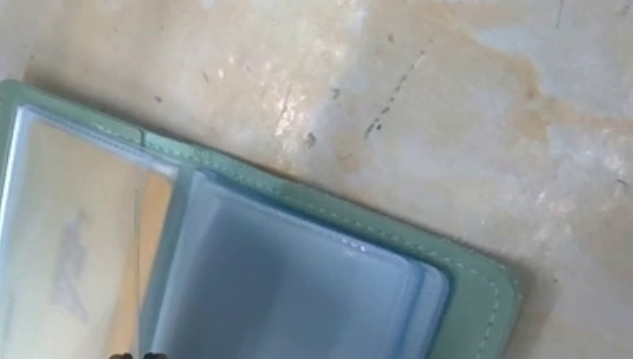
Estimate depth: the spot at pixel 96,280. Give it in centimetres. 19.7 cm.
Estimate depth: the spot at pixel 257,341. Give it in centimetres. 17.4 cm.
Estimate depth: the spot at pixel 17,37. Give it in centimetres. 22.4 cm.
